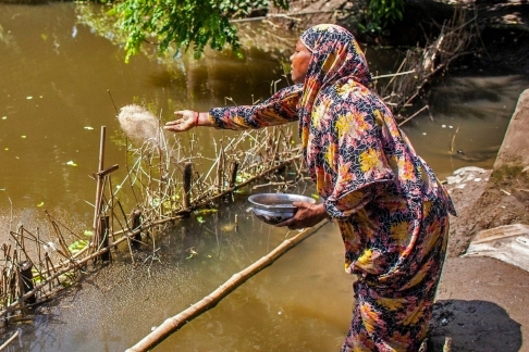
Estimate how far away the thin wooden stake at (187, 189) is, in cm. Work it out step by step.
Edges: (187, 163), (187, 209)
Actual size ≈ 38.0 cm
Size in the image = 209 - 163 = 46 px
Focal length ≈ 610 px
Distance = focal length * actual size / size in the image = 610 * 38.0 / 46 = 503.9 cm
